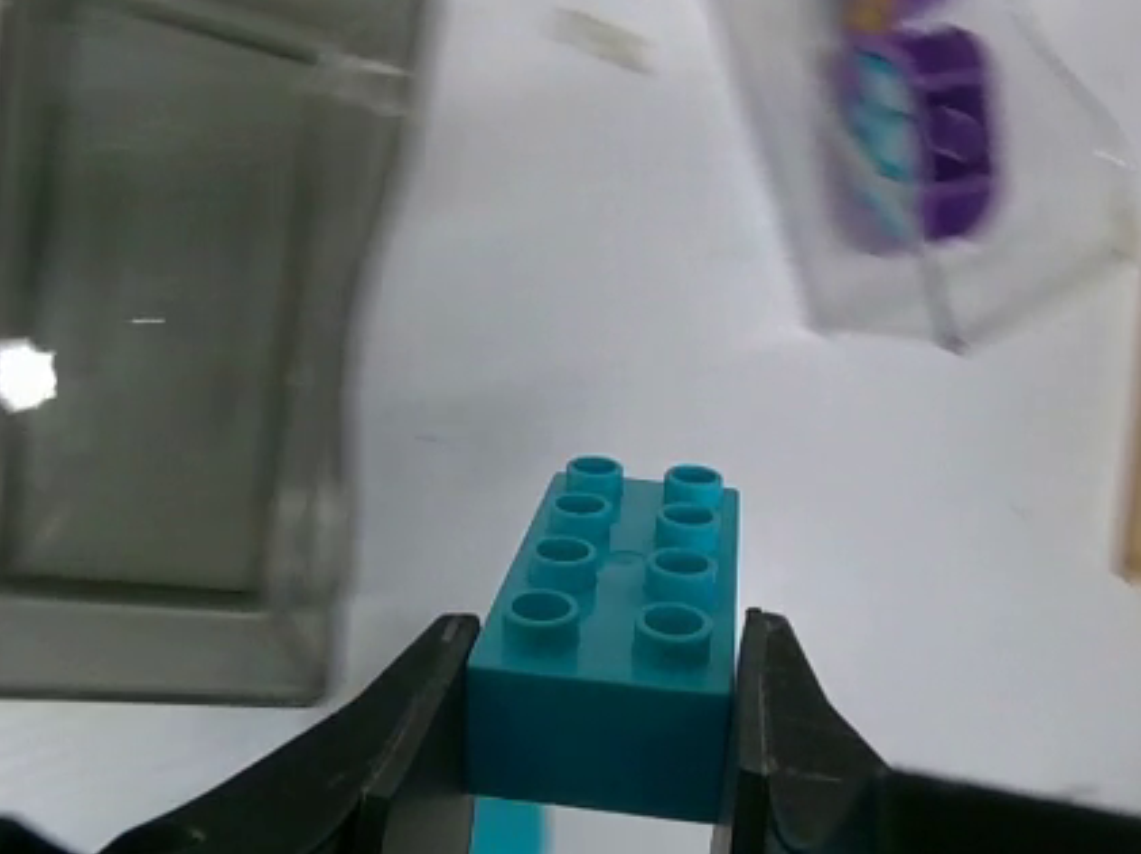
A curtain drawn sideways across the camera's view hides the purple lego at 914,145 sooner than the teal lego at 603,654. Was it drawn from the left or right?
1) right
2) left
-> 1
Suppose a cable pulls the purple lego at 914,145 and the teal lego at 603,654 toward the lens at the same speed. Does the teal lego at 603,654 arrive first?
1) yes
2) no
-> 1
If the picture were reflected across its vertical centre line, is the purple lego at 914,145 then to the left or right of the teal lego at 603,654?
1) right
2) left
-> 2
